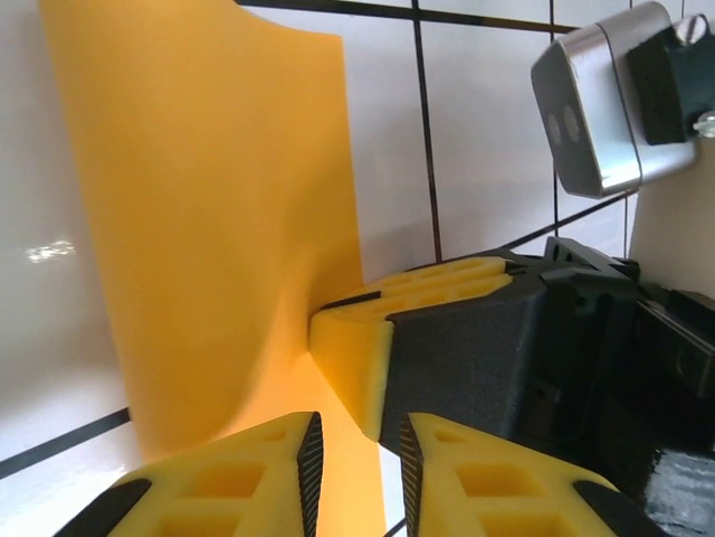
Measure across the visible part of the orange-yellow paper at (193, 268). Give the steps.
True size ≈ 7.9 cm
Edge pixels: (101, 277), (358, 254)
Size in the image = √((358 − 101)² + (277 − 254)²) = 258 px
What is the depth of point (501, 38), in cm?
19.3
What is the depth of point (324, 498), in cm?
15.9
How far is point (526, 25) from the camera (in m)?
0.204
